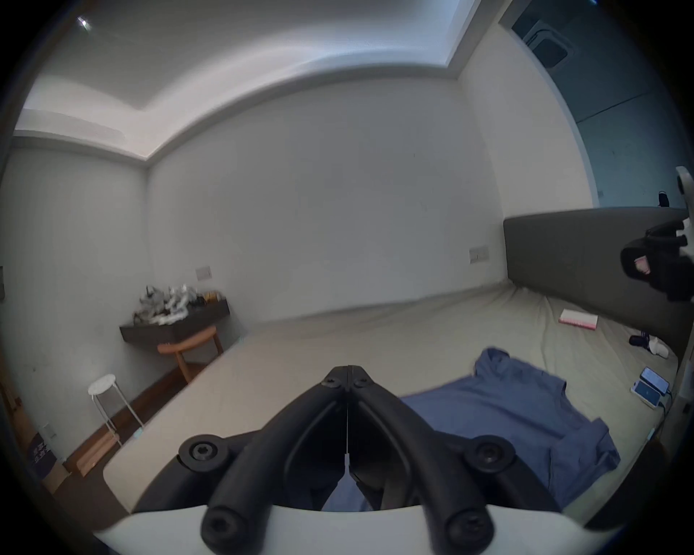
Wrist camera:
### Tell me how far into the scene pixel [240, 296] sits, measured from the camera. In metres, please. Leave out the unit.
1.487

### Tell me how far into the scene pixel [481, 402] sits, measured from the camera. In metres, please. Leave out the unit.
0.416

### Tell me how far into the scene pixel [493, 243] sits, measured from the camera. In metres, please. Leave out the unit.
1.310

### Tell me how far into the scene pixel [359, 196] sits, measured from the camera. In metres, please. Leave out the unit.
1.321

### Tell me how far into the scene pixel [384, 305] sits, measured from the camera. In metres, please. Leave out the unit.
1.400

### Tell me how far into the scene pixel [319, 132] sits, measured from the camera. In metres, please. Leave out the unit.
1.254

